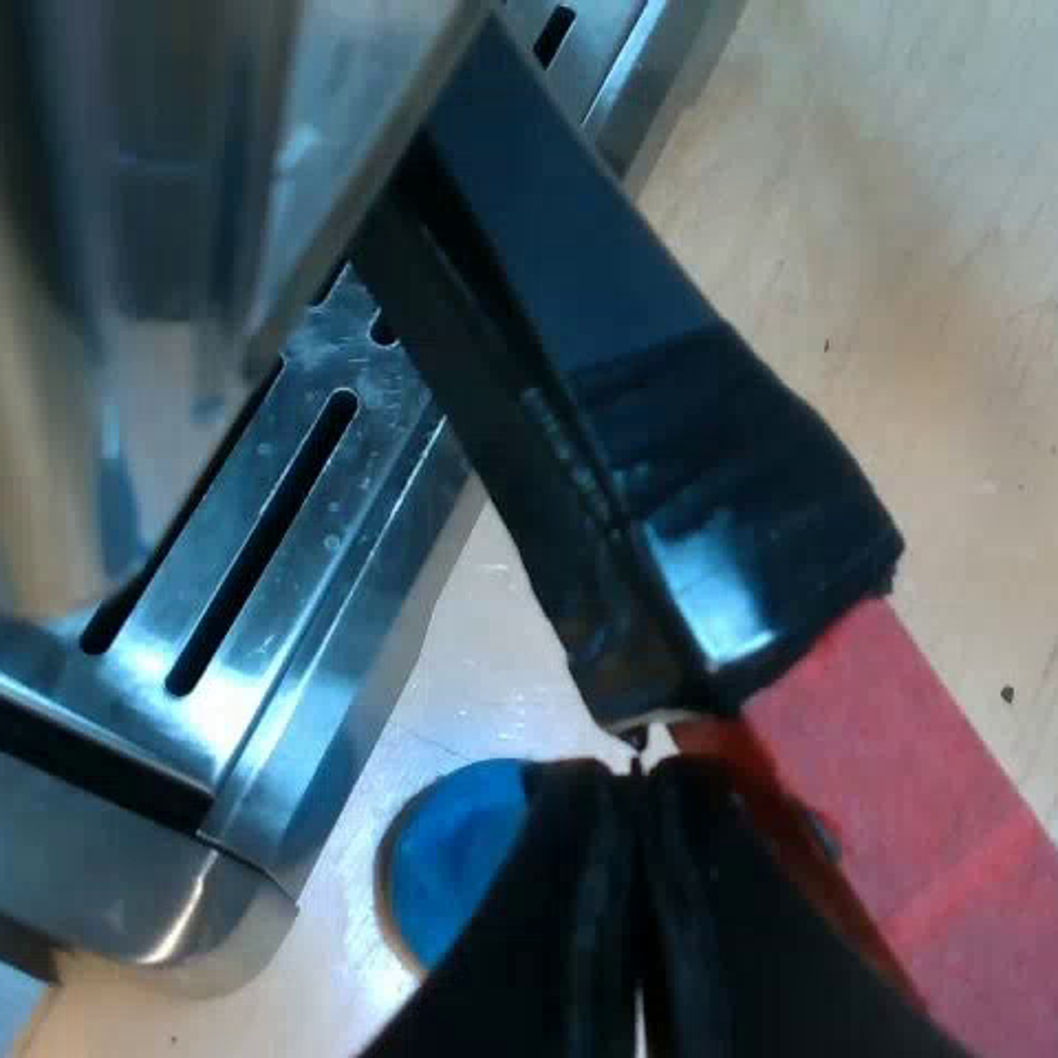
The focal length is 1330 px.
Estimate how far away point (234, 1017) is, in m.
0.268
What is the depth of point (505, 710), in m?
0.305
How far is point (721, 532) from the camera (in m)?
0.110
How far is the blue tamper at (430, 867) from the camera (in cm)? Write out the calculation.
True size ≈ 4.3 cm
Edges: (389, 929), (504, 759)
Size in pixels = √((504 - 389)² + (929 - 759)²) = 205 px
Distance from the camera = focal length · true size / size in pixels = 1330 · 4.3 / 205 = 27.9 cm
